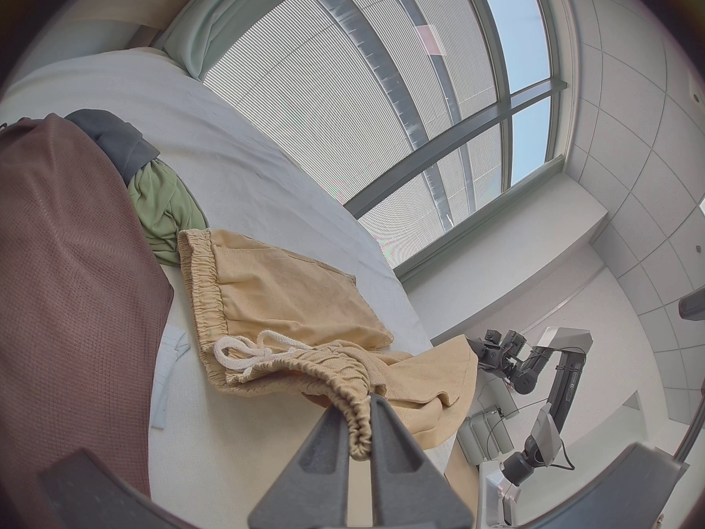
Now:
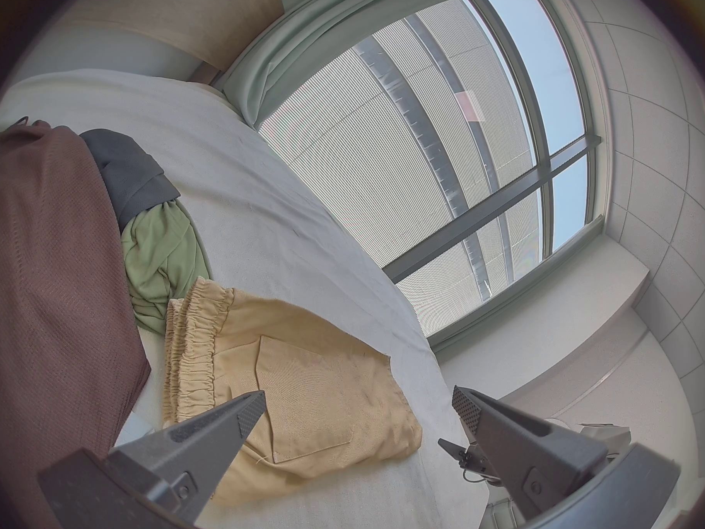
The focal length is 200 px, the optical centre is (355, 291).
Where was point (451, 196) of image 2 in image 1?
[411, 130]
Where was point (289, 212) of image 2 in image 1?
[249, 156]
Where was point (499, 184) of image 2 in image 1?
[461, 117]
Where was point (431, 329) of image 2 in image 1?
[397, 261]
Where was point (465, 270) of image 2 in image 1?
[427, 205]
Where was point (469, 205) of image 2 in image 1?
[429, 137]
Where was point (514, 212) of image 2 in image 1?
[477, 149]
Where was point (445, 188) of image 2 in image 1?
[404, 121]
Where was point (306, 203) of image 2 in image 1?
[262, 146]
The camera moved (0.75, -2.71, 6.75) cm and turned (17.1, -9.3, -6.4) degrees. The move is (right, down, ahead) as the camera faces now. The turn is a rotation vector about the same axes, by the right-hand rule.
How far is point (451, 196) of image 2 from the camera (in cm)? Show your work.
Same point in image 1: (411, 130)
Lens distortion: too large to triangulate
Depth ≈ 126.2 cm
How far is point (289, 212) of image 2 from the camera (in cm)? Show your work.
Same point in image 1: (249, 156)
Lens distortion: too large to triangulate
Depth ≈ 52.1 cm
